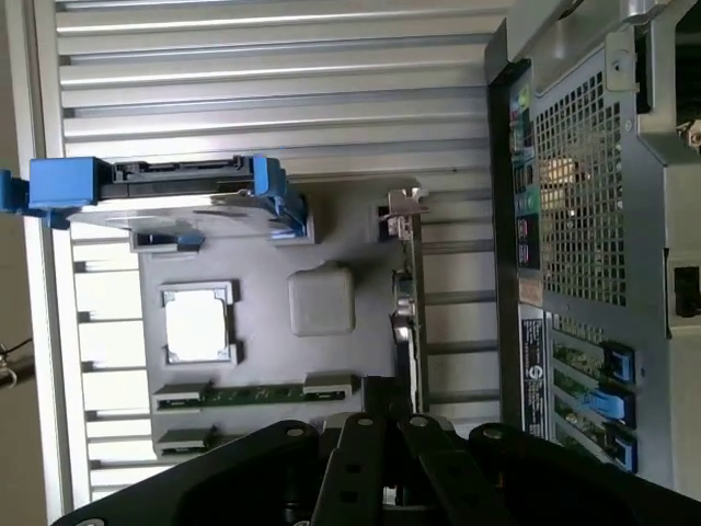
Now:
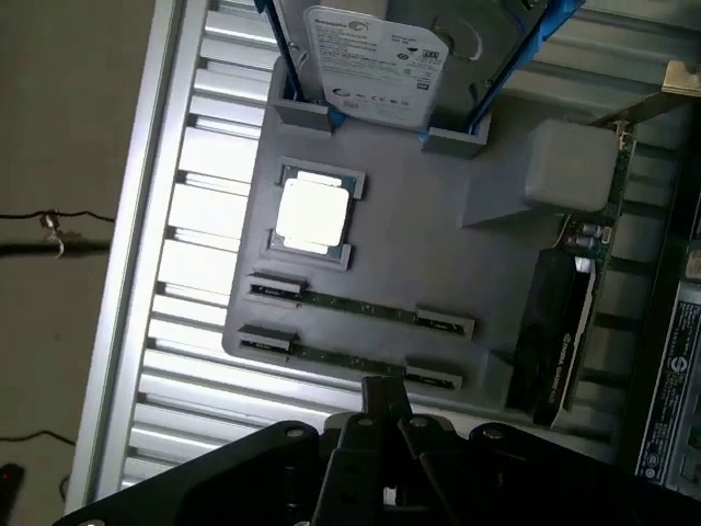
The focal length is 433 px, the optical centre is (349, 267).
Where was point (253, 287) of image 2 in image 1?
[161, 403]
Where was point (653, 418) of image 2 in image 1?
[526, 421]
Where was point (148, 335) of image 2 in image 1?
[89, 458]
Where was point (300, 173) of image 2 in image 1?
[177, 295]
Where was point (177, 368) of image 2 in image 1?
[123, 480]
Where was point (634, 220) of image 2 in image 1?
[474, 256]
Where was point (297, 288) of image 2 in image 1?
[197, 395]
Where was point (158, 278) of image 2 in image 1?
[85, 408]
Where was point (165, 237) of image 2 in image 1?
[83, 371]
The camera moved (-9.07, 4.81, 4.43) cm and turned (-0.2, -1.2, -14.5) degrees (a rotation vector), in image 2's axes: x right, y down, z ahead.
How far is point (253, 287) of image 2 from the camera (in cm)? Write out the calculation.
Match in image 1: (161, 403)
Lens distortion: small
Without the rotation = (161, 403) rotated by (0.2, 1.2, 14.5) degrees = (144, 350)
Disparity in x = 144 - 253 = -109 px
Pixels from centre = 144 - 349 = -205 px
Depth = (focal length · move right - pixels from centre · move ahead) / disparity = (433 · (-9.07) - (-205) · 4.43) / (-109) = (-3927.31 - (-908.15)) / (-109) = -3019.16 / (-109) = 27.7 cm
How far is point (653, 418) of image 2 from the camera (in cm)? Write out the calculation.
Match in image 1: (526, 421)
Lens distortion: small
Without the rotation = (526, 421) rotated by (0.2, 1.2, 14.5) degrees = (492, 461)
Disparity in x = 492 - 653 = -161 px
Pixels from centre = 492 - 349 = 143 px
Depth = (focal length · move right - pixels from centre · move ahead) / disparity = (433 · (-9.07) - 143 · 4.43) / (-161) = (-3927.31 - 633.49) / (-161) = -4560.8 / (-161) = 28.3 cm
